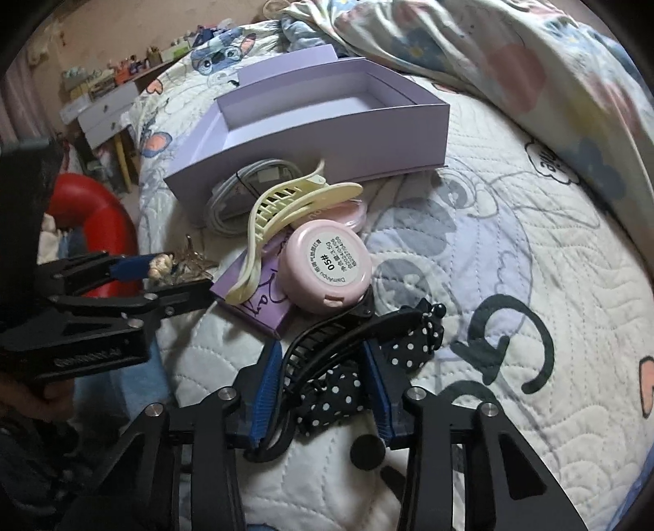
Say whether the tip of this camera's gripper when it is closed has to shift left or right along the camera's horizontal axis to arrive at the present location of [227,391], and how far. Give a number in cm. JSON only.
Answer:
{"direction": "left", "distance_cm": 3.4}

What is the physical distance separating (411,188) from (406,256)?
67 mm

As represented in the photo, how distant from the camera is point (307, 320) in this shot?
5.40 inches

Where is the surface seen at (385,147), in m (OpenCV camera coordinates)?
(0.046, -0.097, 0.163)

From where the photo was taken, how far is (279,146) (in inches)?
5.98

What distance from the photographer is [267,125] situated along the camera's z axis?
0.277 meters

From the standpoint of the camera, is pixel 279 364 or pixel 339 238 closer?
pixel 279 364

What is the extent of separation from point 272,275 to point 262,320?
0.027m

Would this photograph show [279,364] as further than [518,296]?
No

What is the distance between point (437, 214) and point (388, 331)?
0.107 metres

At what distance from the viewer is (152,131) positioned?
34.7 cm

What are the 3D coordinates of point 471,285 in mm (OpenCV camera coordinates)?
(94, 4, 140)

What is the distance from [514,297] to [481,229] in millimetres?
59

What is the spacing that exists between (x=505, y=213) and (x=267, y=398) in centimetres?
21.5

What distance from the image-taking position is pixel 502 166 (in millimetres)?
187

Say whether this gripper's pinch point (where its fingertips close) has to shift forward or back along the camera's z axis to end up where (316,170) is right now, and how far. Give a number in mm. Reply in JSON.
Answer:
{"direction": "forward", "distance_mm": 21}

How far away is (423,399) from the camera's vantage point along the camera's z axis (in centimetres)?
7.0

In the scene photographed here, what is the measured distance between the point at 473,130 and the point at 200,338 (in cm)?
33.5

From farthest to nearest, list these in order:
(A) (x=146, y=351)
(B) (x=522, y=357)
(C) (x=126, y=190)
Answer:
(C) (x=126, y=190)
(B) (x=522, y=357)
(A) (x=146, y=351)

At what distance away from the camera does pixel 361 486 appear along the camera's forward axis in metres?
0.088

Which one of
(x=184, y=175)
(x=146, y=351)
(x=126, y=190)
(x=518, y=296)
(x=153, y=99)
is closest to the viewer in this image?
(x=146, y=351)

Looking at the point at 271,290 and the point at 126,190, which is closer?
the point at 271,290

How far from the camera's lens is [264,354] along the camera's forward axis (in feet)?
0.327

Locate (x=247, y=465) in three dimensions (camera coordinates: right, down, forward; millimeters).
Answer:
(-39, 96, 99)

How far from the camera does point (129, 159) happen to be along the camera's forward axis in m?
1.104

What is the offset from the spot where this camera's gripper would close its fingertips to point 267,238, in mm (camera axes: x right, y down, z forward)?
(-32, -60, 12)

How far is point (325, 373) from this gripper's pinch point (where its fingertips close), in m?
0.021
